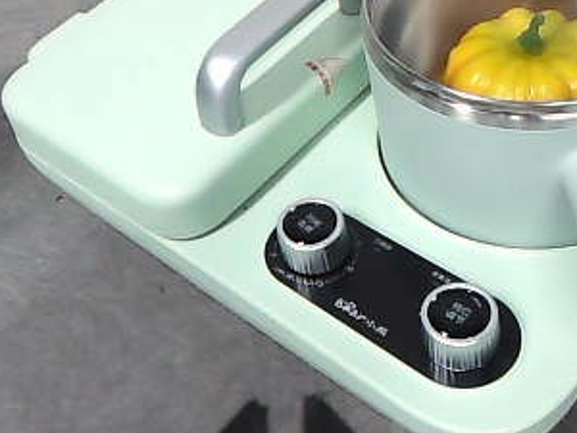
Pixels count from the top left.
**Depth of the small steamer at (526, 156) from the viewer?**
It's roughly 14 in from the lens.

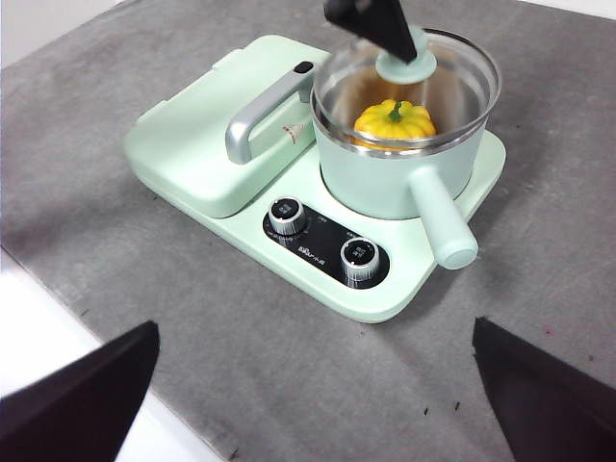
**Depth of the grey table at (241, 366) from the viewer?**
It's roughly 16 in from the lens.

